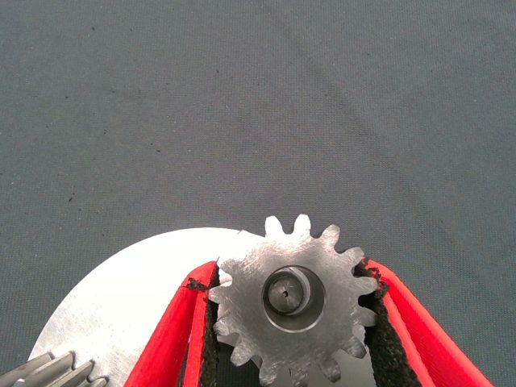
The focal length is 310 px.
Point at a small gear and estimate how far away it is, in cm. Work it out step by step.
Location: (289, 298)
Endpoints: (235, 364), (357, 247)
Span in the image = √((357 - 235)² + (364 - 247)²) = 169 px
Physical span ≈ 4.0 cm
Depth = focal length · physical span / span in the image = 310 · 4.0 / 169 = 7.3 cm
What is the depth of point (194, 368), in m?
0.061
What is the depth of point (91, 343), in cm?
11.7
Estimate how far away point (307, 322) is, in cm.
7.2
